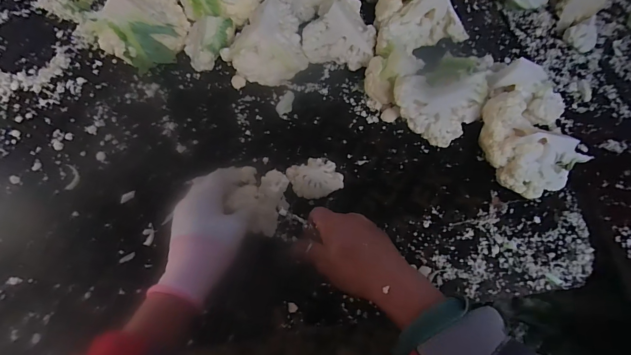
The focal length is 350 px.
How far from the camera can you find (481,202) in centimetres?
45.2

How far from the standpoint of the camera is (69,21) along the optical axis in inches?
21.11

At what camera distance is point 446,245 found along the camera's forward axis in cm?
43.3

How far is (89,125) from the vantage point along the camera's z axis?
472 millimetres

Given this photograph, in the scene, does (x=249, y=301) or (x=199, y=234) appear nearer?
(x=199, y=234)

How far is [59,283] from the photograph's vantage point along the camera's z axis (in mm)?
400

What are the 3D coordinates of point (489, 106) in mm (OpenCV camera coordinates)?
(208, -84, 419)

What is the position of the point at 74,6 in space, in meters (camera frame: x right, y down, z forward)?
(-0.372, -0.264, 0.541)

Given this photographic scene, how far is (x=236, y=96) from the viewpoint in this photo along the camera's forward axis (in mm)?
494

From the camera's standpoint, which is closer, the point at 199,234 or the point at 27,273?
the point at 199,234

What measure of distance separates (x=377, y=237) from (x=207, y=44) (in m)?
0.34

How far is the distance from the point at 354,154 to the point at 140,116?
29.9 cm

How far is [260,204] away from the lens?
405 millimetres

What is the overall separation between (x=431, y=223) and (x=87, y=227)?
423 mm

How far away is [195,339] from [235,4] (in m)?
0.43

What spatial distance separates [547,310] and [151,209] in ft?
2.63

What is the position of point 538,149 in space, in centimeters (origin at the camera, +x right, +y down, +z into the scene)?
(25.7, -3.3, 40.2)

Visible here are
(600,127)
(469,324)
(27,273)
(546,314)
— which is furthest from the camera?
(546,314)

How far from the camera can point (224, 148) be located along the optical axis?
467 millimetres

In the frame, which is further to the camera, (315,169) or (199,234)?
(315,169)

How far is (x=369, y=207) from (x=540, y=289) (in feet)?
0.75

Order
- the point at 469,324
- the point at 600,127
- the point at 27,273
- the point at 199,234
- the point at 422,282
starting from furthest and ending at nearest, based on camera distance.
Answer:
the point at 600,127
the point at 27,273
the point at 199,234
the point at 422,282
the point at 469,324

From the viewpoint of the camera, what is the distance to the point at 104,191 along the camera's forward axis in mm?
443
